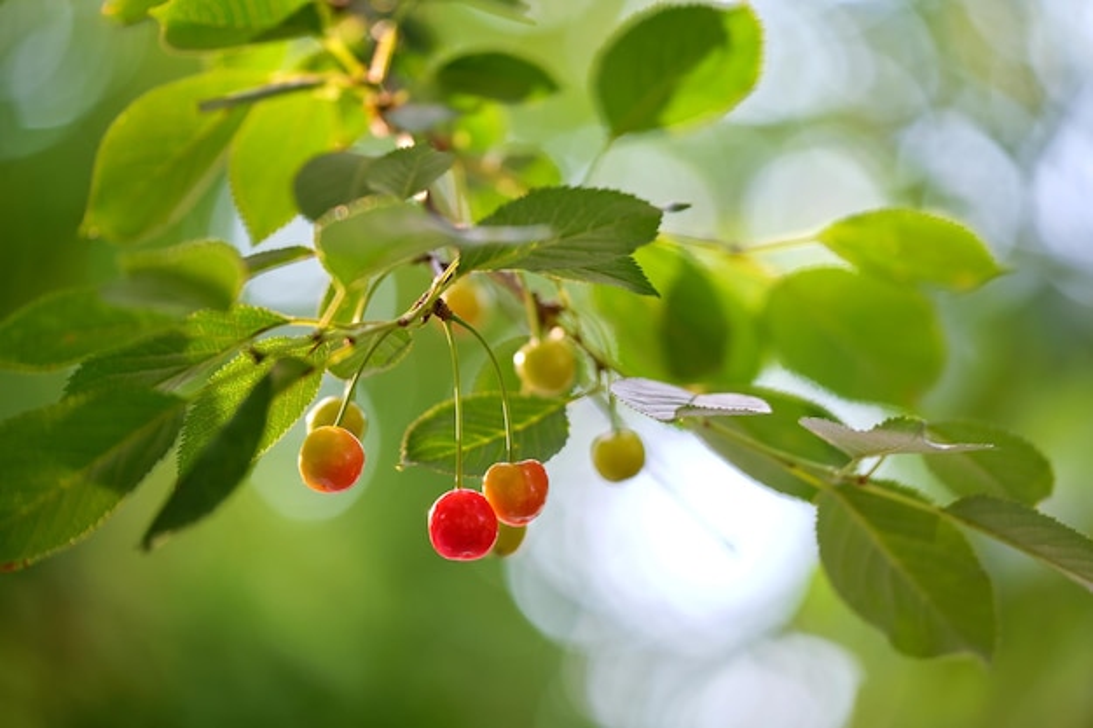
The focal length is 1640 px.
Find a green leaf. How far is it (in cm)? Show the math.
Location: (175, 351)
Opposite edges: (65, 391), (280, 315)
Size in pixels = sqrt((280 - 65)^2 + (391 - 315)^2) = 228 px
Physical size: about 5.1 cm
Depth = focal length * physical size / size in pixels = 1640 * 5.1 / 228 = 36.7 cm
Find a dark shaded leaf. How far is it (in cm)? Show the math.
Location: (905, 571)
Opposite edges: (823, 493), (990, 653)
Size in pixels = sqrt((990 - 823)^2 + (653 - 493)^2) = 231 px
Physical size: about 6.1 cm
Depth = focal length * physical size / size in pixels = 1640 * 6.1 / 231 = 43.3 cm
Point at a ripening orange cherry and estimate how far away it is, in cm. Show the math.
Location: (330, 460)
Opposite edges: (313, 489), (348, 430)
Size in pixels = sqrt((348 - 313)^2 + (489 - 430)^2) = 69 px
Physical size: about 1.6 cm
Depth = focal length * physical size / size in pixels = 1640 * 1.6 / 69 = 38.0 cm
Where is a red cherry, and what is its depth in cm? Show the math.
Location: (463, 526)
Opposite edges: (454, 491), (472, 559)
Size in pixels = sqrt((472 - 454)^2 + (559 - 491)^2) = 70 px
Physical size: about 1.7 cm
Depth = focal length * physical size / size in pixels = 1640 * 1.7 / 70 = 39.8 cm
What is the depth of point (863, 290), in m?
0.553
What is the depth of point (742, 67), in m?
0.503
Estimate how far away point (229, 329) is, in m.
0.367
